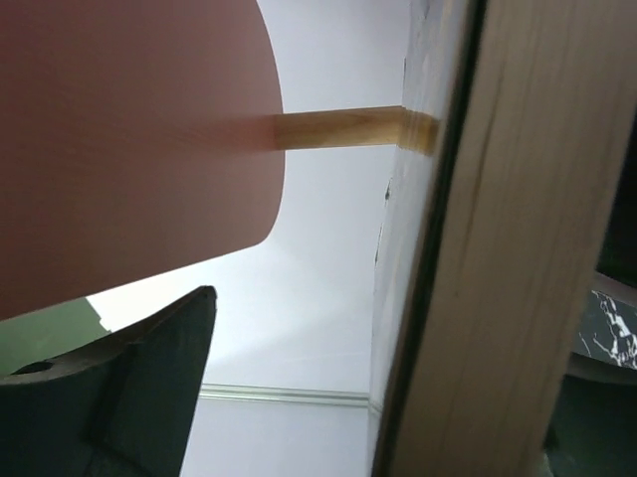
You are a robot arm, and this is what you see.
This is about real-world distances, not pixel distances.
<question>Give an estimate of the distance between pixel (394,28) and pixel (376,53).</question>
<answer>about 0.030 meters</answer>
<question>Give an estimate of the distance between pixel (221,410) and pixel (490,239).</question>
<answer>about 1.104 meters</answer>
<question>Give an estimate of the distance between pixel (479,206) and pixel (310,134).</question>
<answer>about 0.265 meters</answer>
<question>In this picture, how far from the camera is pixel (394,28)?</question>
<answer>about 0.406 meters</answer>
<question>what is distance of pixel (376,53) to the camera</question>
<answer>about 0.424 meters</answer>
<question>What's farther from the viewpoint: pixel (490,239) or pixel (310,134)?</question>
<answer>pixel (310,134)</answer>
<question>Say the depth of pixel (479,206).</question>
<answer>about 0.050 meters</answer>
